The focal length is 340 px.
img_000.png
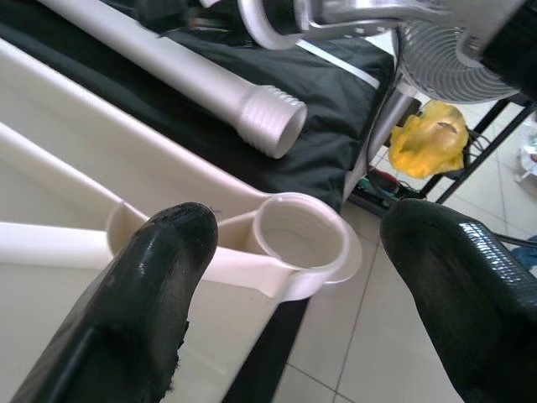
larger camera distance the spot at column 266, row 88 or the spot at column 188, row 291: spot at column 266, row 88
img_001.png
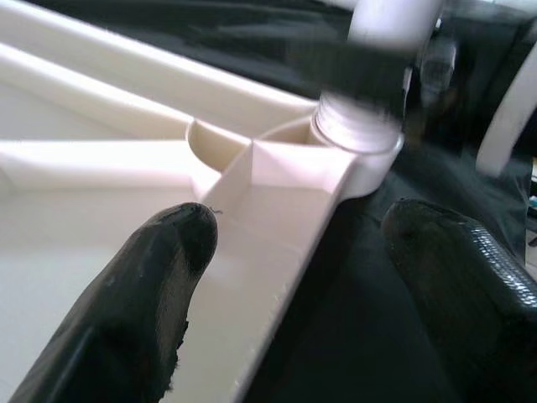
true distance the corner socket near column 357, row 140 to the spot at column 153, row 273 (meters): 0.143
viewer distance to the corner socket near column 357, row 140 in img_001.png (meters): 0.181
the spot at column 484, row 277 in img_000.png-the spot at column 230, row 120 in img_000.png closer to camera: spot at column 484, row 277 in img_000.png
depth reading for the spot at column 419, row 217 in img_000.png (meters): 0.083
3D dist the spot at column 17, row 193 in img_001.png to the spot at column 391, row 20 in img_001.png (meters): 0.194
